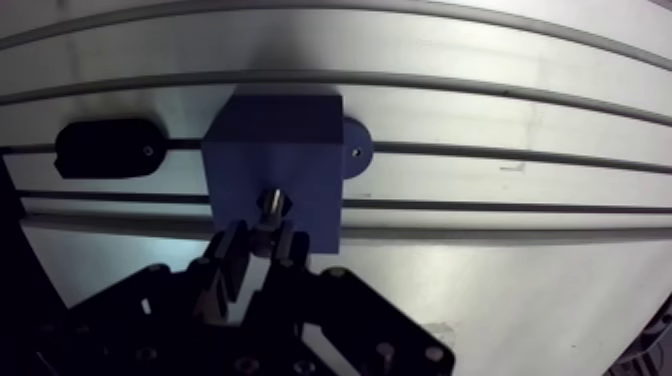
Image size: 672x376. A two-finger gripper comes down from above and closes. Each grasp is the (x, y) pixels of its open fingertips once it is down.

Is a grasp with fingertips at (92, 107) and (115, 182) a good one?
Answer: Yes

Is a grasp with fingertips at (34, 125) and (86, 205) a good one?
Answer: No

